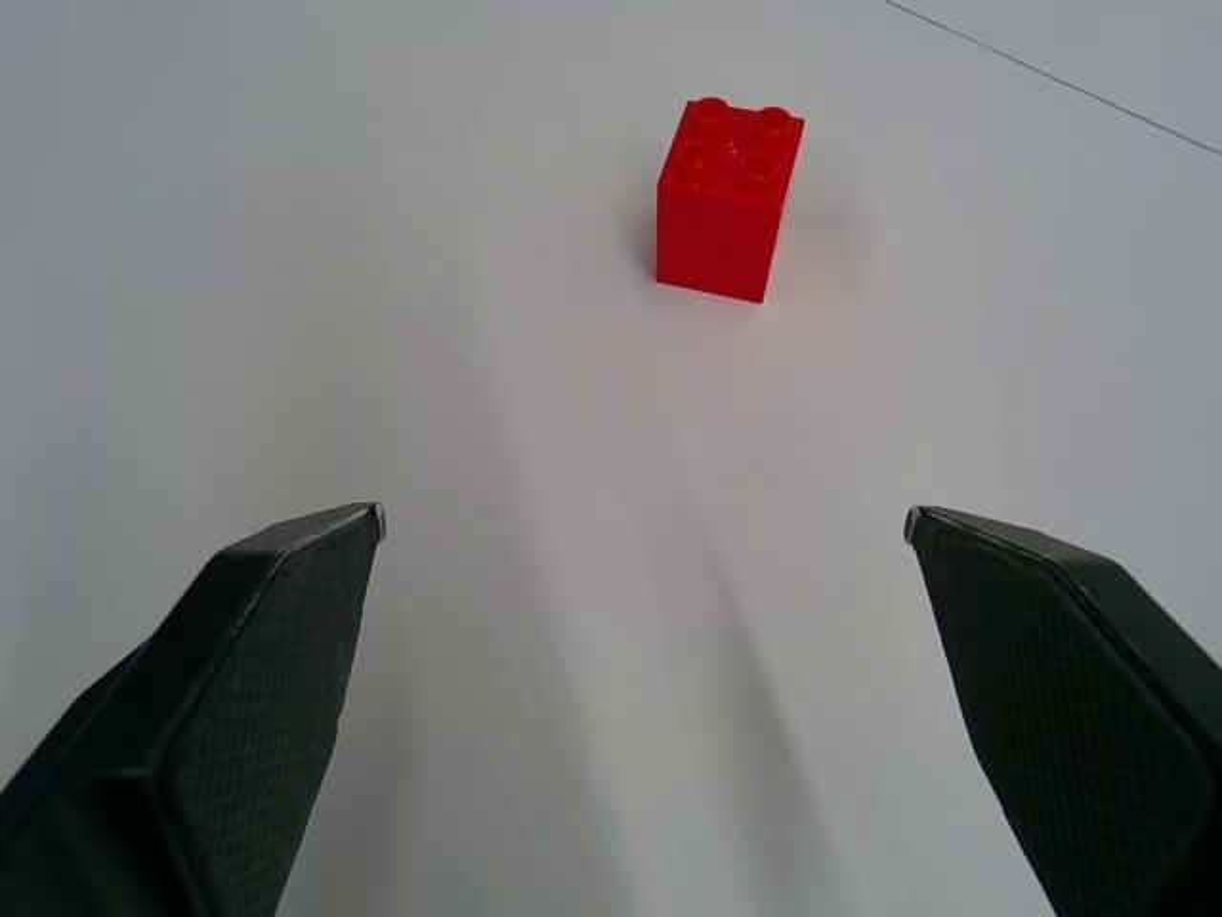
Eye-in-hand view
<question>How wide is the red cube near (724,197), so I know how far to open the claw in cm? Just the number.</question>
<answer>3.1</answer>
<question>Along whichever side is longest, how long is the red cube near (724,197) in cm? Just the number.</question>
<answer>4.8</answer>
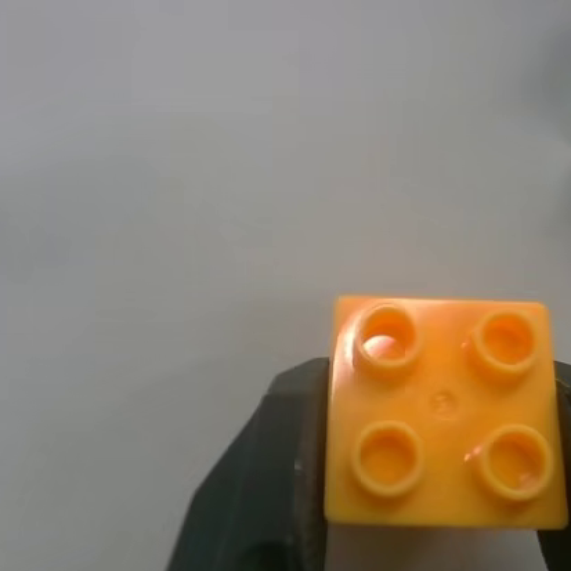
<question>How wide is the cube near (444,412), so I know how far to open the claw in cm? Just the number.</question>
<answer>3.3</answer>
